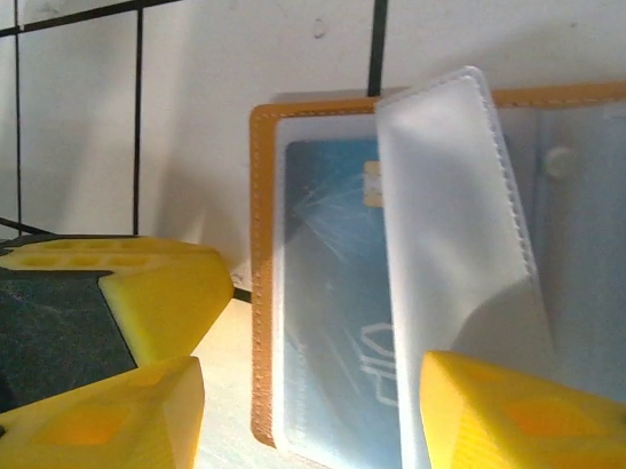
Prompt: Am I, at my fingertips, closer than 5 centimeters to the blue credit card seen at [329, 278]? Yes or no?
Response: Yes.

